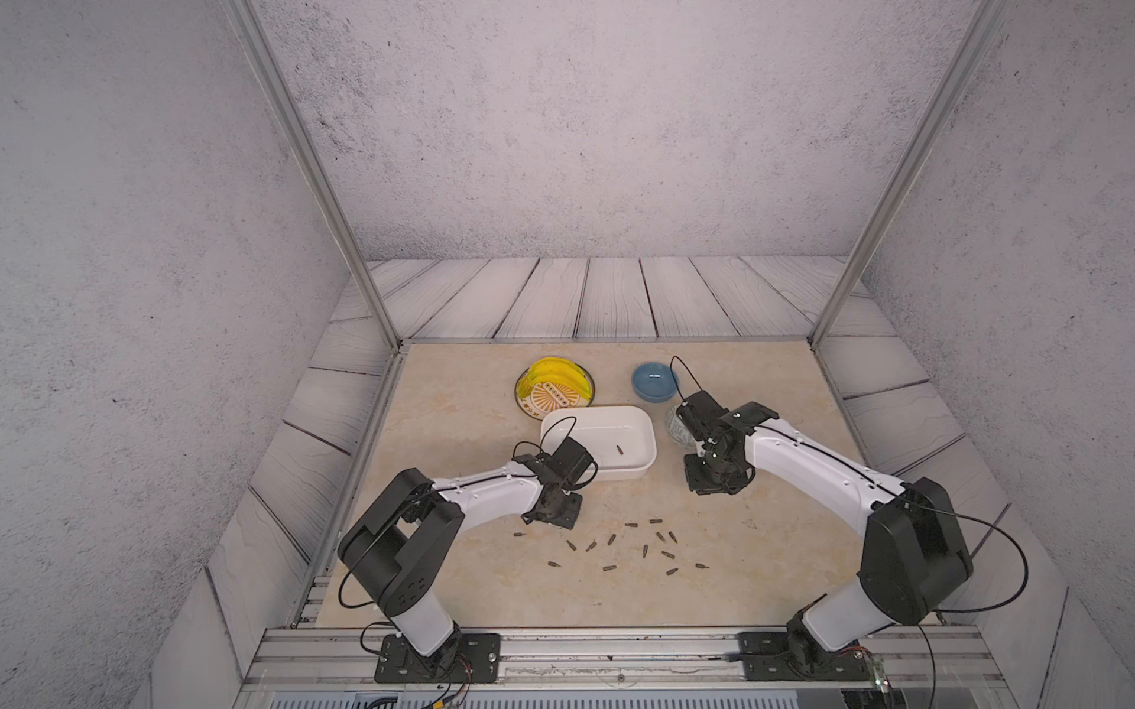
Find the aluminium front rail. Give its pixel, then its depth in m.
(918, 670), 0.739 m
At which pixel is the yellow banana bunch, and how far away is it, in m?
(563, 370), 1.085 m
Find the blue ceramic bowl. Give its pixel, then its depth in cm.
(654, 383), 112.0 cm
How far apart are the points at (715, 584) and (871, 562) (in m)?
0.41
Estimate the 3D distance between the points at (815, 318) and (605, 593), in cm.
90.4
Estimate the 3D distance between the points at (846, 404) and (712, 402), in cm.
64.2
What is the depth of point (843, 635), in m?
0.59
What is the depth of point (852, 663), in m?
0.74
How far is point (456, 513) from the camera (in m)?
0.48
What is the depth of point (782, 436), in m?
0.57
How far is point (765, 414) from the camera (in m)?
0.62
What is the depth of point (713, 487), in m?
0.76
